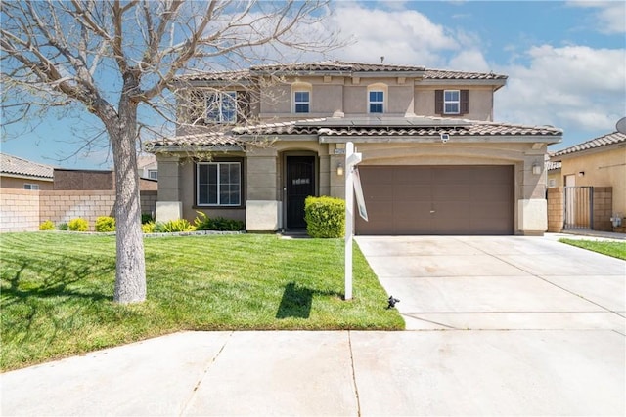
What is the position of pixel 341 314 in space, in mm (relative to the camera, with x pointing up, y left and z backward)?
(-1533, -415, -5441)

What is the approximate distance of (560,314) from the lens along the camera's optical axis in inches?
220

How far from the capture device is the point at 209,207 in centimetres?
1504

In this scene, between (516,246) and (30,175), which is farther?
(30,175)

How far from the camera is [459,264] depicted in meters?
8.76

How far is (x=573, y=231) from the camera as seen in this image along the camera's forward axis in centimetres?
1526

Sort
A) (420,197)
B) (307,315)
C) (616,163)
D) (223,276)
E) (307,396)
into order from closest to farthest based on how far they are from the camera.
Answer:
(307,396), (307,315), (223,276), (420,197), (616,163)

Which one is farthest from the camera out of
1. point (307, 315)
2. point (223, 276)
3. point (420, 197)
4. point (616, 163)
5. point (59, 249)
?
point (616, 163)

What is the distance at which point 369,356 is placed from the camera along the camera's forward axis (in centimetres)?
429

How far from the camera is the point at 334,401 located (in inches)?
134

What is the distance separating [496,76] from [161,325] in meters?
17.9

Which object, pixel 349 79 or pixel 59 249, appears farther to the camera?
pixel 349 79

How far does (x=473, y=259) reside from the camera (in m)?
9.25

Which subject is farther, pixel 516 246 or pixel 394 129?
pixel 394 129

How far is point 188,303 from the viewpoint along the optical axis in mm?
5824

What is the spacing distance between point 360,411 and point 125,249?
13.8 feet

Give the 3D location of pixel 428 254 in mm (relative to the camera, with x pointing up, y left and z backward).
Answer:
(-1201, -3029, -9891)

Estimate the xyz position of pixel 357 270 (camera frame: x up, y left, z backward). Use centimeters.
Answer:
(-128, -93, -789)

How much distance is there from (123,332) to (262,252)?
466 cm

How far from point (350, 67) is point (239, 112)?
11.1 m

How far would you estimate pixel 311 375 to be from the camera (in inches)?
152

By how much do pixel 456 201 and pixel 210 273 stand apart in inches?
377

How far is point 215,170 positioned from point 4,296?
9.55 m
